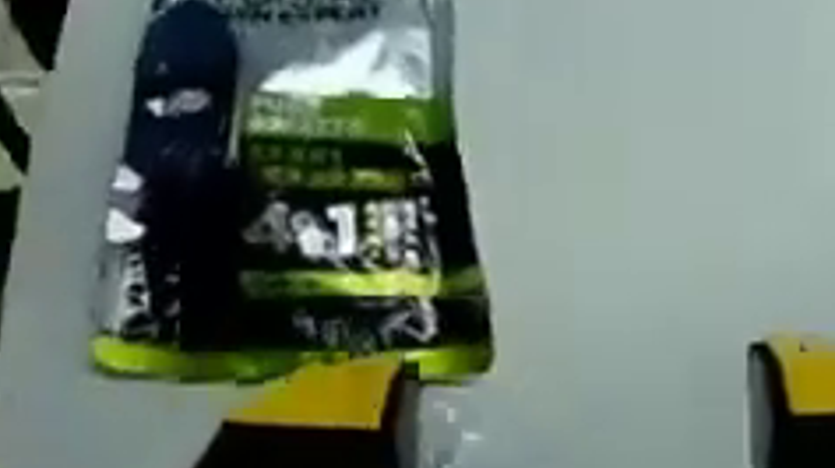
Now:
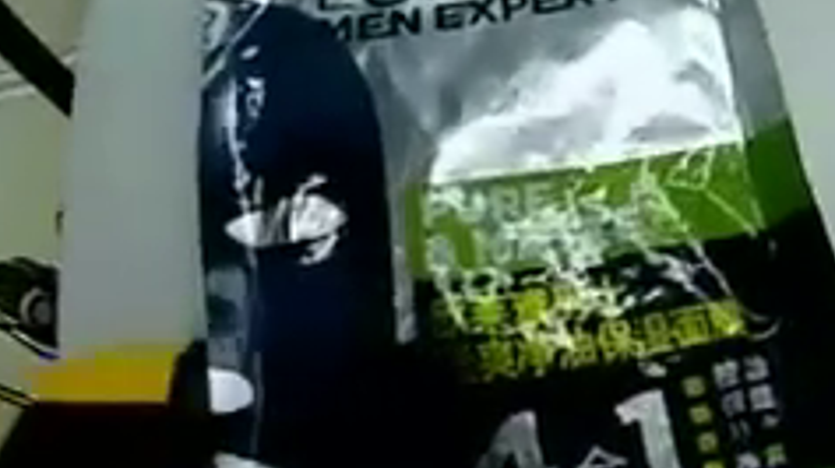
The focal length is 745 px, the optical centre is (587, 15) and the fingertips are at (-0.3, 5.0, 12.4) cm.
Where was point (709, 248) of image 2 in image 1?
[396, 147]
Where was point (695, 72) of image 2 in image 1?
[412, 59]
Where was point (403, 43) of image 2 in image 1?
[259, 27]
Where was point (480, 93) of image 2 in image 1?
[296, 57]
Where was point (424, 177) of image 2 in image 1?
[255, 90]
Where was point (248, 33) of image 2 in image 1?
[175, 10]
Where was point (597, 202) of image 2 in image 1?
[342, 115]
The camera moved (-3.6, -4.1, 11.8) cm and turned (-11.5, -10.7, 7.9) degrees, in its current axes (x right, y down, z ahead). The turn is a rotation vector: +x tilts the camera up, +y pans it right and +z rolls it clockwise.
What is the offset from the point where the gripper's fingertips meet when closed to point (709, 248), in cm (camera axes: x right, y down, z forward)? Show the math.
Match in image 1: (396, 147)
Lens distortion: small
Without the rotation = (396, 147) rotated by (11.5, 10.7, -7.9) degrees = (550, 9)
Disparity in y = 9 - 248 = -239 px
Pixels from centre = 9 - 15 = -6 px
Depth = (focal length * move down - pixels from centre * move ahead) / disparity = (745 * (-4.1) - (-6) * 11.8) / (-239) = (-3054.5 - (-70.8)) / (-239) = -2983.7 / (-239) = 12.5 cm
Right of the camera: about 2.2 cm
Down from the camera: about 4.1 cm
From the fingertips = (right, down, depth) - fingertips = (2.2, 4.1, 12.5) - (-0.3, 5.0, 12.4) = (2.5, -0.9, 0.1) cm
Between the fingers? maybe
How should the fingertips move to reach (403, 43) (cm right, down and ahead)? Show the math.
Match in image 1: (259, 27)
Lens distortion: noticeable, but triangulation still works here
Without the rotation = (259, 27) rotated by (11.5, 10.7, -7.9) degrees = (406, -86)
Disparity in y = -86 - 43 = -129 px
Pixels from centre = -86 - 15 = -101 px
Depth = (focal length * move down - pixels from centre * move ahead) / disparity = (745 * (-4.1) - (-101) * 11.8) / (-129) = (-3054.5 - (-1191.8)) / (-129) = -1862.7 / (-129) = 14.4 cm
Right of the camera = (x - centre x) * depth / focal length = (403 - 587) * 14.4 / 745 = -3.6 cm
Down from the camera = (y - centre y) * depth / focal length = (43 - 15) * 14.4 / 745 = 0.5 cm
From the fingertips = (right, down, depth) - fingertips = (-3.6, 0.5, 14.4) - (-0.3, 5.0, 12.4) = (-3.3, -4.5, 2.0) cm
Between the fingers? no
